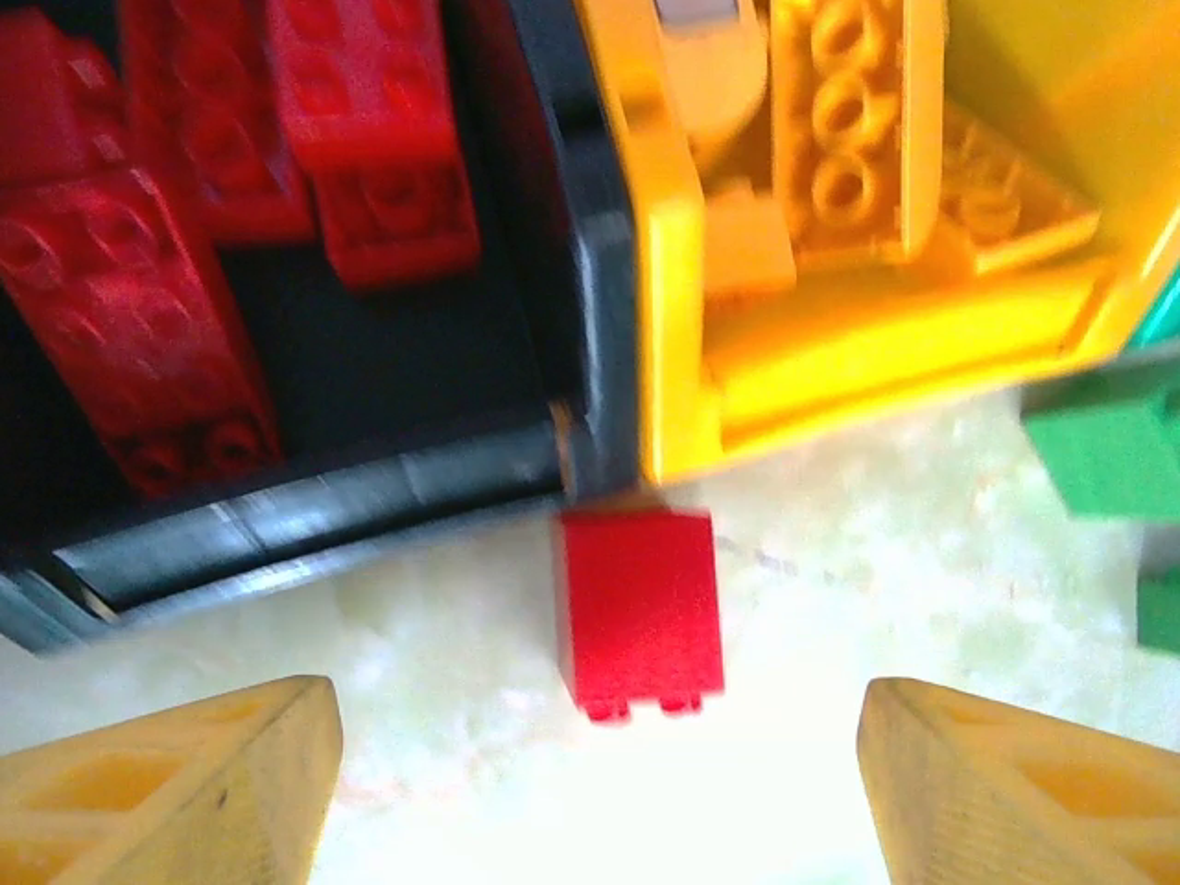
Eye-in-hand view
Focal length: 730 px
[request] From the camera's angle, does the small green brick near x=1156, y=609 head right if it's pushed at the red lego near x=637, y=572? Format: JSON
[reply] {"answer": "no"}
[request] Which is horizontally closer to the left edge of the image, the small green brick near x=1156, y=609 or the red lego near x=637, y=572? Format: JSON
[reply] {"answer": "the red lego"}
